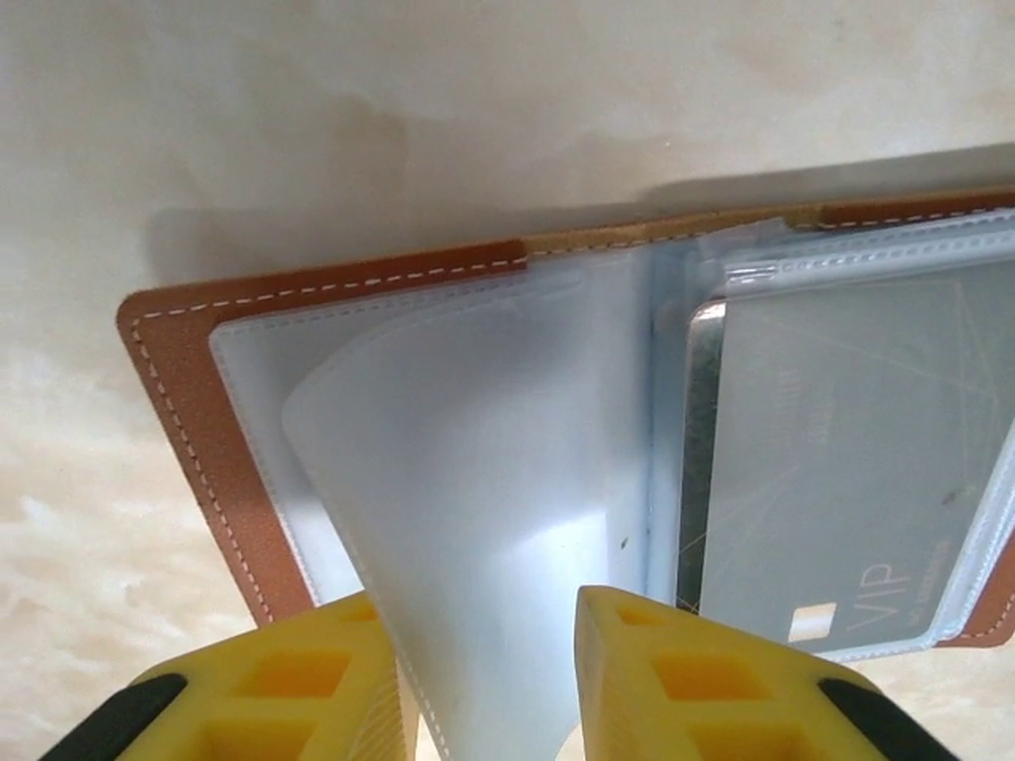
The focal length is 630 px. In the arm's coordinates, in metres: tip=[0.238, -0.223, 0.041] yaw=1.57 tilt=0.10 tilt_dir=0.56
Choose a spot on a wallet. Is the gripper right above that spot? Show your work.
Wallet: pixel (487, 365)
Where the gripper would land: (499, 569)
Gap right in the picture ~ -0.001 m
Gap up in the picture ~ 0.033 m
Picture right, in the arm's axes = (cos(yaw), sin(yaw)) = (cos(1.57), sin(1.57)) = (0.001, 1.000)
Picture up, in the arm's axes = (-sin(yaw), cos(yaw)) = (-1.000, 0.001)
Move = gap right * picture right + gap up * picture up = -0.001 * (0.001, 1.000) + 0.033 * (-1.000, 0.001) = (-0.033, -0.001) m
New position = tip + move = (0.238, -0.223) + (-0.033, -0.001) = (0.205, -0.224) m
Length of the move = sqrt((-0.033)**2 + (-0.001)**2) = 0.033 m
Lined up (within 0.02 m)? 0.033 >= 0.02, so no
